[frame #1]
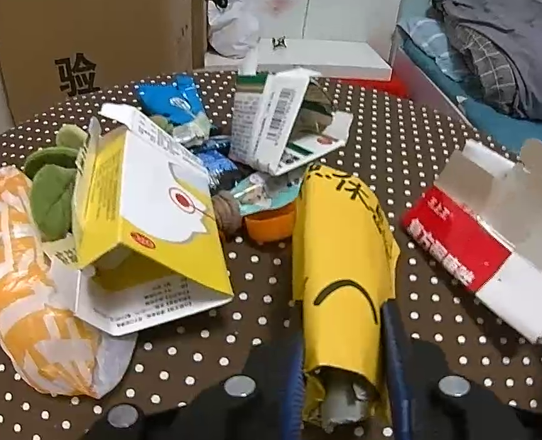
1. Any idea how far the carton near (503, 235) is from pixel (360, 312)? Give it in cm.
about 11.1 centimeters
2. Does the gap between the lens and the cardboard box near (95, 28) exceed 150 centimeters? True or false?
false
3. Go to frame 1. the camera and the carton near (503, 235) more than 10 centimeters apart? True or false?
true
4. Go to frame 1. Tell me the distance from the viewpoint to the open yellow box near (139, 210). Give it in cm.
about 13.9 centimeters
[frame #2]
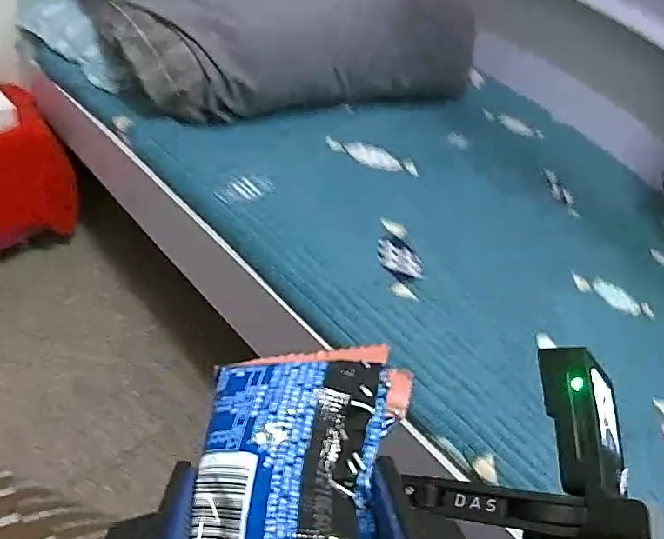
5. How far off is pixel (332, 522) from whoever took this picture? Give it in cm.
about 10.0 centimeters
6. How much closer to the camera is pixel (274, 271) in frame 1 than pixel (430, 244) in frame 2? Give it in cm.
62.6 centimeters
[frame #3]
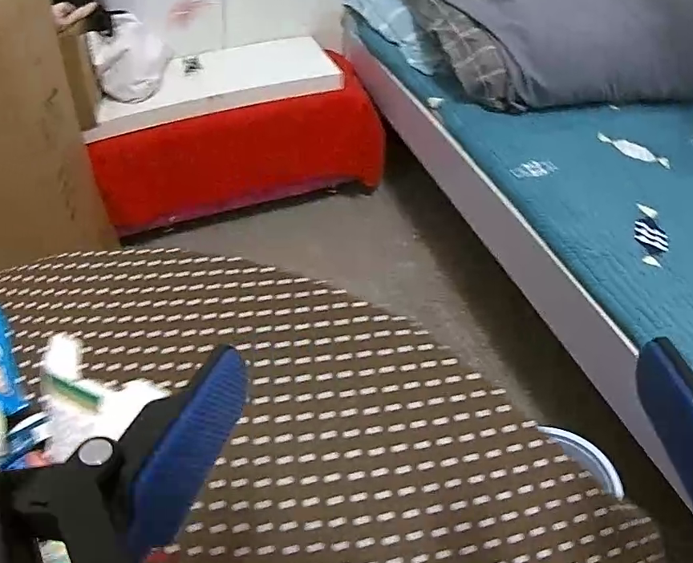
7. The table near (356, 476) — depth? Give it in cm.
about 23.9 centimeters
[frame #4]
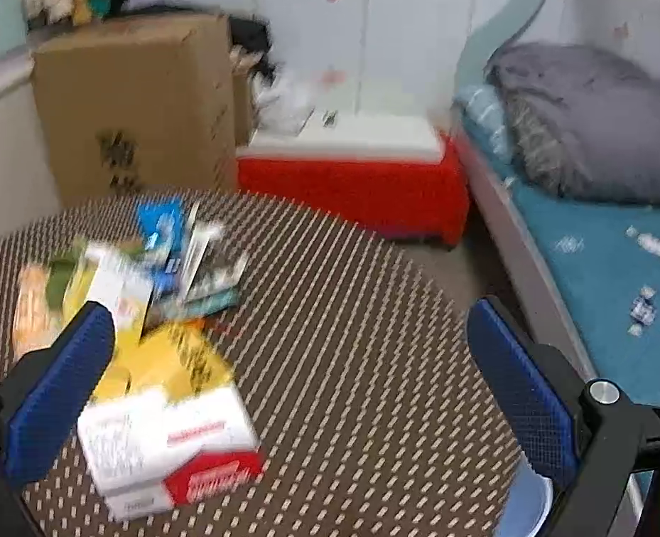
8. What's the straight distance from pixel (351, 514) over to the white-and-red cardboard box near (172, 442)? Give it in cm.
about 12.1 centimeters
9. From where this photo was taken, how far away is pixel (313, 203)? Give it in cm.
about 146.3 centimeters
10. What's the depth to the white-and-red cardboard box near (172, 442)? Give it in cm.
about 24.3 centimeters
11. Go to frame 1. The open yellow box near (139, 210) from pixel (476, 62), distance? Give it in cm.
about 114.2 centimeters
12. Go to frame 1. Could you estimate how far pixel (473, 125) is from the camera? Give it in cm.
about 95.9 centimeters
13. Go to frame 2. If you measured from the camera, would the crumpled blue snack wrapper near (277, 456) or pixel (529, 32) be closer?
the crumpled blue snack wrapper near (277, 456)
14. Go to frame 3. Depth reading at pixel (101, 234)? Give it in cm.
about 105.7 centimeters
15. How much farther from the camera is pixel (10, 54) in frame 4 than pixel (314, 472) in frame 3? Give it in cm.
58.3 centimeters
